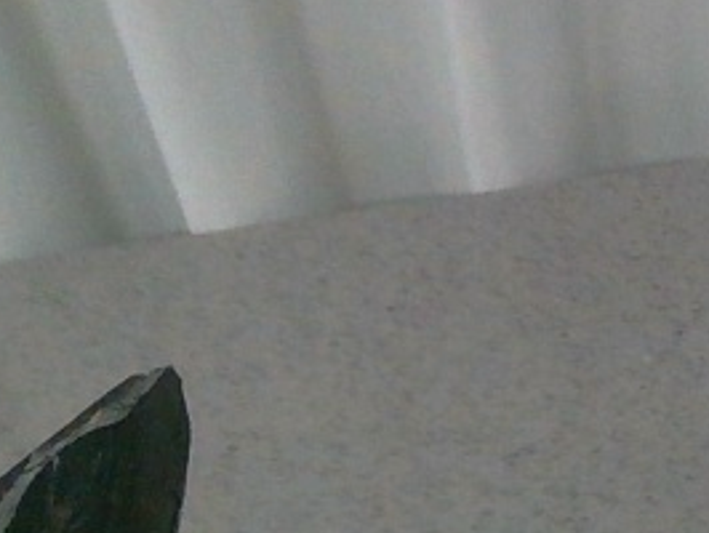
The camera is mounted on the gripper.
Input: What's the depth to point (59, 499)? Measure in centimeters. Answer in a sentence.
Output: Point (59, 499) is at a depth of 8.3 centimeters.
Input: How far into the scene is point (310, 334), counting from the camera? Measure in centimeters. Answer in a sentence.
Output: Looking through the camera, point (310, 334) is about 53.6 centimeters away.
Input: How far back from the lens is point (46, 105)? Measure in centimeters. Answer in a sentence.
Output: The depth of point (46, 105) is 61.0 centimeters.
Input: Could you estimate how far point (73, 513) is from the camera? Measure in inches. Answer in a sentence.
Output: From the viewpoint of this photo, point (73, 513) is 3.2 inches away.
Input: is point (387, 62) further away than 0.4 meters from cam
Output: Yes
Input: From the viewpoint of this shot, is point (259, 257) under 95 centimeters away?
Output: Yes
